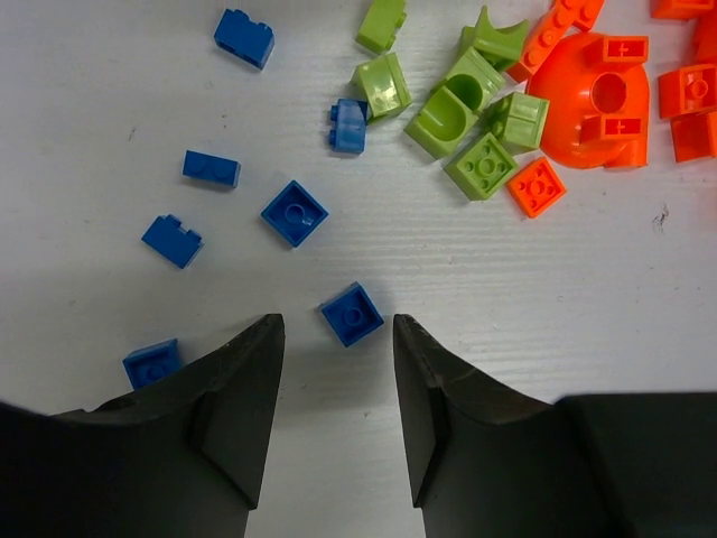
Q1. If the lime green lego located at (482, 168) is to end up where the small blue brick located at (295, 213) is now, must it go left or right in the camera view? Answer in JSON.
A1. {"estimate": "left"}

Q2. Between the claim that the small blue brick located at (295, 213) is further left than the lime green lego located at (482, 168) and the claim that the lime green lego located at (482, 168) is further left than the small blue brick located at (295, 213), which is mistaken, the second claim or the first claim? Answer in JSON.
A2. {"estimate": "the second claim"}

